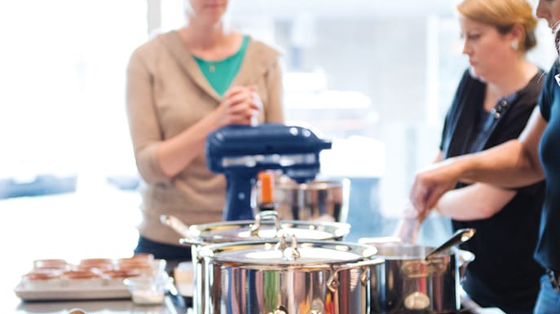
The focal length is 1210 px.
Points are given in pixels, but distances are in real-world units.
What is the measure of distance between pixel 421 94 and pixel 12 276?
7.99 ft

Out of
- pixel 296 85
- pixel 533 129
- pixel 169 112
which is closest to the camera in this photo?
pixel 533 129

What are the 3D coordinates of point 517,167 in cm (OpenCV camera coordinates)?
(69, 3, 355)

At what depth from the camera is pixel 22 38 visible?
635cm

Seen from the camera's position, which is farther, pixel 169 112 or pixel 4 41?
pixel 4 41

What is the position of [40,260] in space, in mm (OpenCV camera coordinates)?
(-764, 331, 3846)

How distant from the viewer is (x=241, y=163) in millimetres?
3823

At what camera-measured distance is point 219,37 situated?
14.4 feet

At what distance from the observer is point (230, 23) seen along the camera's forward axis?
6.13 m

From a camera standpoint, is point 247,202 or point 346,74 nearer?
point 247,202

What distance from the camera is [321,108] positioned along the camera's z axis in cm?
621

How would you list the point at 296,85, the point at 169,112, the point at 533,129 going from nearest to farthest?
the point at 533,129 → the point at 169,112 → the point at 296,85

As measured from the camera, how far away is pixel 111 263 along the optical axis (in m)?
3.76

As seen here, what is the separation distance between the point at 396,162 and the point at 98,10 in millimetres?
1705

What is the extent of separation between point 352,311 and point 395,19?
414cm

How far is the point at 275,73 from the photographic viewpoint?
14.6 feet

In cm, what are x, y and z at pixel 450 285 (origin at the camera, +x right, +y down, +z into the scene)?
(41, 31, 293)

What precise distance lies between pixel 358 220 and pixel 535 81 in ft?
7.93

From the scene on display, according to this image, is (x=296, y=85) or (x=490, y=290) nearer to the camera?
(x=490, y=290)

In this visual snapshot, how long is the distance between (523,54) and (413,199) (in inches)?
28.4

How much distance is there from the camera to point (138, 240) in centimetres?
437

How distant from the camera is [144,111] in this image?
429 cm

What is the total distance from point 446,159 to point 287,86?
226cm
